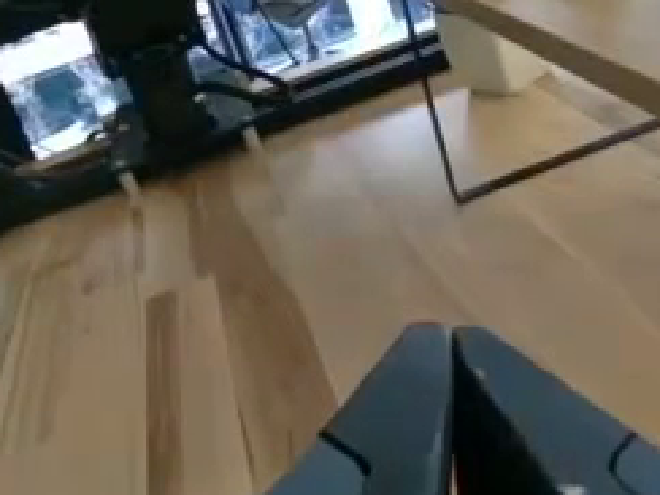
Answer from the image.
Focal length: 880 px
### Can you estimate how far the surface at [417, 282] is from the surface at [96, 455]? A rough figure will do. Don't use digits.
one hundred eighty-one millimetres

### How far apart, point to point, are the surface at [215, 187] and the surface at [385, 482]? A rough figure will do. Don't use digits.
six hundred twenty-three millimetres

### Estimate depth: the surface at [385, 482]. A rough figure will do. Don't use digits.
sixty-seven millimetres

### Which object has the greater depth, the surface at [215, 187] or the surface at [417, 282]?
the surface at [215, 187]

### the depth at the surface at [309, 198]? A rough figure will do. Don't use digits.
six hundred nine millimetres

